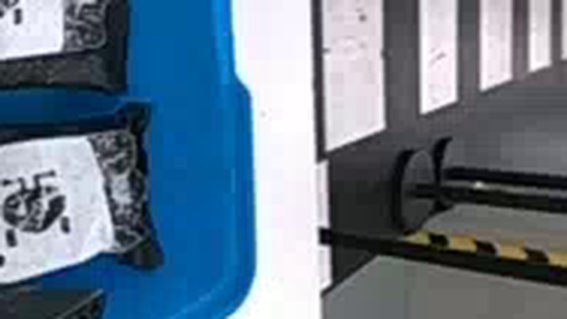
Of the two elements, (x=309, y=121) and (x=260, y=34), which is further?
(x=309, y=121)

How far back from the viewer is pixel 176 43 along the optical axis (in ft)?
1.118

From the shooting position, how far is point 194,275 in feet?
1.160

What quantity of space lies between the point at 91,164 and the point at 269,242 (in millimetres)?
217

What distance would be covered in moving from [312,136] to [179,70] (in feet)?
0.657

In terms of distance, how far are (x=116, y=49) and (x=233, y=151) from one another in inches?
3.08

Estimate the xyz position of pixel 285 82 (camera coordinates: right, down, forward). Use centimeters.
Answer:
(0.2, -5.9, 49.6)

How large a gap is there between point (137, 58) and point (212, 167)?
0.070 meters

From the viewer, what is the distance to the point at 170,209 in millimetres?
359

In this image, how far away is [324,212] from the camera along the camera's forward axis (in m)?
2.050

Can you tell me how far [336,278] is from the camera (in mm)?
2134

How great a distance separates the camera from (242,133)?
34.7cm

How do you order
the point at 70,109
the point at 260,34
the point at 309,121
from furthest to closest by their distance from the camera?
the point at 309,121
the point at 260,34
the point at 70,109

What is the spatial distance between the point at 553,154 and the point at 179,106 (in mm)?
4686

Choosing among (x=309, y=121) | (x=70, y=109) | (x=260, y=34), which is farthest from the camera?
(x=309, y=121)

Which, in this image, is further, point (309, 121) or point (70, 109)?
point (309, 121)

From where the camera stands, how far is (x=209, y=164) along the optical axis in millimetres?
347

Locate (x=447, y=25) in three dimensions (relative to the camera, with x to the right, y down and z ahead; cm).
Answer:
(71.0, -58.0, 273.0)

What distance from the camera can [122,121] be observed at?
1.103 feet

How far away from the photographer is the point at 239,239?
35.5 centimetres

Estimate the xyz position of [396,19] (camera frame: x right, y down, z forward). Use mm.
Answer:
(414, -514, 2326)

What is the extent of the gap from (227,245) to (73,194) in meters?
0.091
